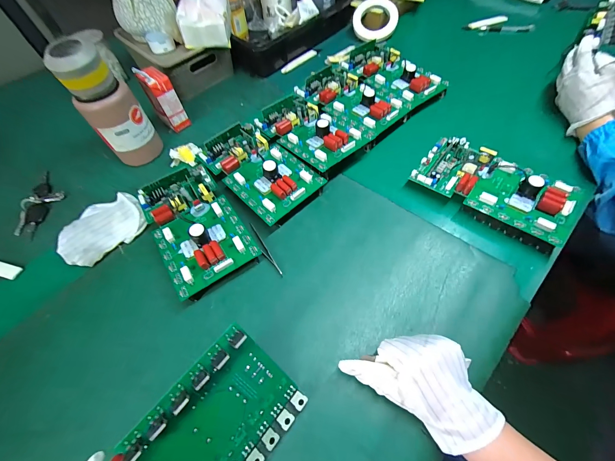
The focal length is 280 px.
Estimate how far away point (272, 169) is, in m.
0.47
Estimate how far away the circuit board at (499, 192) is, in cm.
45.1
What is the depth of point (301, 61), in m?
0.72
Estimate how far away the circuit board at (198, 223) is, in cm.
44.2
